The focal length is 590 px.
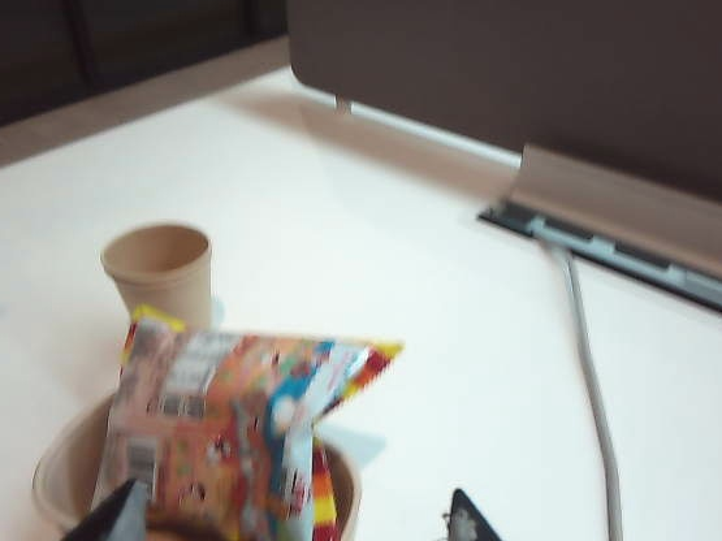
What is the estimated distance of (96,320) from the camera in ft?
1.701

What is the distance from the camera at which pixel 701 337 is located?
1.673 feet

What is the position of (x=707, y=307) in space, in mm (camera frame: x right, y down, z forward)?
(313, 34, 543)

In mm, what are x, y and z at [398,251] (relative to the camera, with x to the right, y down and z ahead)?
(39, -19, 608)

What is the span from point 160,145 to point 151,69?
2.778m

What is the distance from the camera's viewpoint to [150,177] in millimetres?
731

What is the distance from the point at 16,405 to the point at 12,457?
0.160 feet

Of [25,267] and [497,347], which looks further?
[25,267]

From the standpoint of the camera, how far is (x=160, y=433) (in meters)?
0.316

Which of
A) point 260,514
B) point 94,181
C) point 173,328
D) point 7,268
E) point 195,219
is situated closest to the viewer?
point 260,514

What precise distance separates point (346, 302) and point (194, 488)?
0.852 ft

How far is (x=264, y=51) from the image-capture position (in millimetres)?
3705

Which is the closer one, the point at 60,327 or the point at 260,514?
the point at 260,514

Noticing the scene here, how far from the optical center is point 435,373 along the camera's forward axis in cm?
47.3

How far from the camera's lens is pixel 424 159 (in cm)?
77.8

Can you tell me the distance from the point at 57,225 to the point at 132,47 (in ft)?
9.433

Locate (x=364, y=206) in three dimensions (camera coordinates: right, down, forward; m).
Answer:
(0.004, -0.074, 0.680)

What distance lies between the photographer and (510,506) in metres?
0.381

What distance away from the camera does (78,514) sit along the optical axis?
0.356 metres

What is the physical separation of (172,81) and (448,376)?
3.244 meters

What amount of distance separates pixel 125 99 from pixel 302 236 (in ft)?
9.362

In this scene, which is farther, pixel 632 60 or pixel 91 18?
pixel 91 18

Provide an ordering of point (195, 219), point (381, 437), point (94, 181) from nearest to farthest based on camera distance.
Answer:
1. point (381, 437)
2. point (195, 219)
3. point (94, 181)
